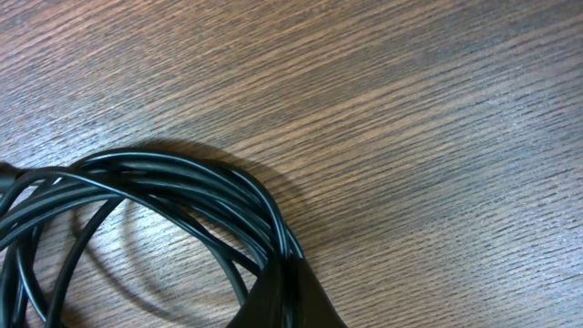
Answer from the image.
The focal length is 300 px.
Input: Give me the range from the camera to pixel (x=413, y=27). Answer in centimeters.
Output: Maybe 9.5 cm.
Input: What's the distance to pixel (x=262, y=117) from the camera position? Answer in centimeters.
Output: I'd say 10.1 cm.
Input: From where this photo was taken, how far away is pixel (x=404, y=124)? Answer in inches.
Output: About 3.9 in.
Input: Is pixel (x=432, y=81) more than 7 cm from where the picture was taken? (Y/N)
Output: Y
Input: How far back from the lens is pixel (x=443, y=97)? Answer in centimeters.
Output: Its depth is about 9.8 cm.
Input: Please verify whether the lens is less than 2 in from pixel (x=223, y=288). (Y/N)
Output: N
